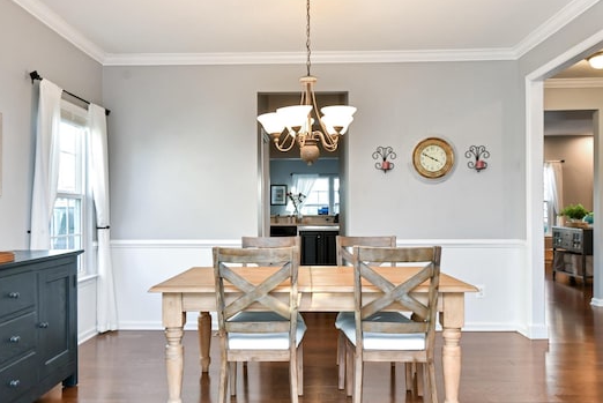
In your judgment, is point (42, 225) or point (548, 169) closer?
point (42, 225)

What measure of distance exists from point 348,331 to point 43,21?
124 inches

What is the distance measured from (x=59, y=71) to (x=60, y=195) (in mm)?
1014

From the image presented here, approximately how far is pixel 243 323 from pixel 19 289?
1.17 meters

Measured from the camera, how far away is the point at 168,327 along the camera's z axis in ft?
8.11

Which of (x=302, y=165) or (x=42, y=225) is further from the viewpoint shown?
(x=302, y=165)

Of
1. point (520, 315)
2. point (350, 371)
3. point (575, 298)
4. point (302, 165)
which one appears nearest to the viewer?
point (350, 371)

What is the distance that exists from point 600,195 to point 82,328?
19.1ft

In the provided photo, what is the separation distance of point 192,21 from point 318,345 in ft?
9.30

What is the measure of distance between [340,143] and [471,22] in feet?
8.12

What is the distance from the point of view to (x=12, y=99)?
3090 millimetres

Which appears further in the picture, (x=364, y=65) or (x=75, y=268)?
(x=364, y=65)

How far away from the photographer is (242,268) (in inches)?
132

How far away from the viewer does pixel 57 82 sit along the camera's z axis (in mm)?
3658

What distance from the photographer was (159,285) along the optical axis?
2.49 m

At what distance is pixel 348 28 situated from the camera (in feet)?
12.7

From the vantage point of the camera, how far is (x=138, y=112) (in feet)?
14.9

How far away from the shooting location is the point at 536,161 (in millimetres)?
4260

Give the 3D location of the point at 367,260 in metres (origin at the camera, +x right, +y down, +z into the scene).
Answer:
(0.33, 0.29, 2.31)

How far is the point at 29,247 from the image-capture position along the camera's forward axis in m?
3.22

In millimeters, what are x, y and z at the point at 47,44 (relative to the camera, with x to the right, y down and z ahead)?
(-1962, -1215, 3532)

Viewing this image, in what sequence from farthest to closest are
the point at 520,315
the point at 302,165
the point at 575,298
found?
the point at 302,165
the point at 575,298
the point at 520,315

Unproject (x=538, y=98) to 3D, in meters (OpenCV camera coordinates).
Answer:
(2.15, -0.93, 4.26)
